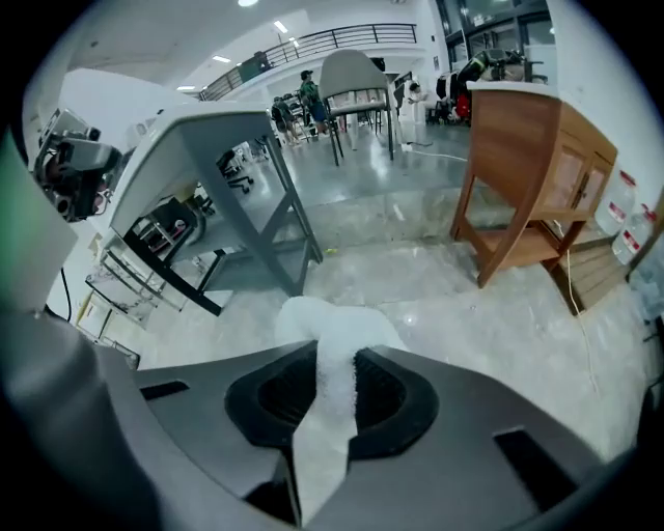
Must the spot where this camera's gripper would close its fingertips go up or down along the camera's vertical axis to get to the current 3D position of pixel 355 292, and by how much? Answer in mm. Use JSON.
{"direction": "down", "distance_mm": 87}

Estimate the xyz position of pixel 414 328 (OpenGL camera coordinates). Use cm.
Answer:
(31.7, -25.6, -54.8)

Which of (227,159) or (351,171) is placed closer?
(351,171)

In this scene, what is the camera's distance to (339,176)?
96.2 cm

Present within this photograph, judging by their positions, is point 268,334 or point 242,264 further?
point 242,264

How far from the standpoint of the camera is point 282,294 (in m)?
0.816

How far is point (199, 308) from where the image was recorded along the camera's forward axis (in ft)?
2.959

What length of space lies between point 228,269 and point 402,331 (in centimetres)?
92.8

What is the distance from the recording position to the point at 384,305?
0.643m

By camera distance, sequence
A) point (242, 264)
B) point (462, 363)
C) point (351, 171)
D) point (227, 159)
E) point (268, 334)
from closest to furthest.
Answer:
point (462, 363) < point (268, 334) < point (242, 264) < point (351, 171) < point (227, 159)

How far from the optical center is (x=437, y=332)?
51.1 centimetres

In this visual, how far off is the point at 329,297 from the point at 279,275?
13.22 inches

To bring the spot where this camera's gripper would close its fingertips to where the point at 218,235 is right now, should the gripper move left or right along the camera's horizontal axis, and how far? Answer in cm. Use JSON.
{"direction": "left", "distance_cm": 42.7}

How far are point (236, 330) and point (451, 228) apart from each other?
1334mm

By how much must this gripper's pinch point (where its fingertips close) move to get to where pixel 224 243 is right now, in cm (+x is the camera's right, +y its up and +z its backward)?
(-35.5, 11.9, -34.8)

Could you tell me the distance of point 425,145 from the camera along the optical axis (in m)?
1.200

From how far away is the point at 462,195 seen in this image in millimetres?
591

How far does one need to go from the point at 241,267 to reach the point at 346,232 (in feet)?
1.989

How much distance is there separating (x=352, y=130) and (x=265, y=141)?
150.9 cm

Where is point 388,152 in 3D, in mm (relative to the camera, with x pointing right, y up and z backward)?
(484, 976, -1173)

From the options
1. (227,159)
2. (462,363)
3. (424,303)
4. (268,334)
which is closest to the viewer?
(462,363)

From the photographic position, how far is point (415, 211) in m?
0.716

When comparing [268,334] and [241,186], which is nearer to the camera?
[268,334]

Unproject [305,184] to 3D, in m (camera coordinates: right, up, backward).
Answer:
(-0.197, 0.554, -1.015)

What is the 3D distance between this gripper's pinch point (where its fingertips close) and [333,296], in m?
0.639

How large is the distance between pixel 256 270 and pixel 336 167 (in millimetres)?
983

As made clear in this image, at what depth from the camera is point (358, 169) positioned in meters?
0.992
